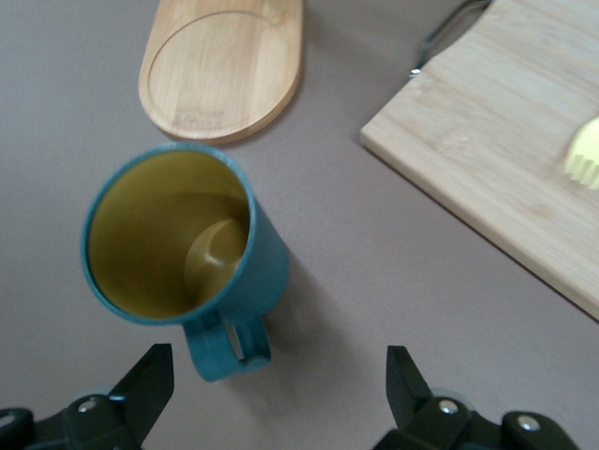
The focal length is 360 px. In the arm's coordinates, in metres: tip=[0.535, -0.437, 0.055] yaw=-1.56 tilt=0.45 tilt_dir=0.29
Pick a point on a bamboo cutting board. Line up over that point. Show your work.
Bamboo cutting board: pixel (219, 74)
Going straight down, the gripper lands at: (301, 364)
Offset right in the image ≈ -0.063 m
Offset up in the image ≈ 0.223 m
Image right, in the arm's axes = (cos(yaw), sin(yaw)) = (cos(-1.56), sin(-1.56)) = (0.011, -1.000)
Image up, in the arm's axes = (-sin(yaw), cos(yaw)) = (1.000, 0.011)
Move = offset right * image right + offset up * image up = -0.063 * (0.011, -1.000) + 0.223 * (1.000, 0.011) = (0.222, 0.065) m
Target = tip + move = (0.535, -0.437) + (0.222, 0.065) = (0.757, -0.372) m
Length of the move = sqrt(0.222^2 + 0.065^2) = 0.231 m
Lined up before the move (within 0.02 m)? 0.231 >= 0.02, so no
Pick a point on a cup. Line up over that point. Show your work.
Cup: pixel (182, 247)
Going straight down, the gripper lands at: (301, 364)
Offset right in the image ≈ -0.070 m
Offset up in the image ≈ 0.070 m
Image right, in the arm's axes = (cos(yaw), sin(yaw)) = (cos(-1.56), sin(-1.56)) = (0.011, -1.000)
Image up, in the arm's axes = (-sin(yaw), cos(yaw)) = (1.000, 0.011)
Move = offset right * image right + offset up * image up = -0.070 * (0.011, -1.000) + 0.070 * (1.000, 0.011) = (0.069, 0.071) m
Target = tip + move = (0.535, -0.437) + (0.069, 0.071) = (0.604, -0.366) m
Length of the move = sqrt(0.069^2 + 0.071^2) = 0.099 m
Lined up before the move (within 0.02 m)? 0.099 >= 0.02, so no
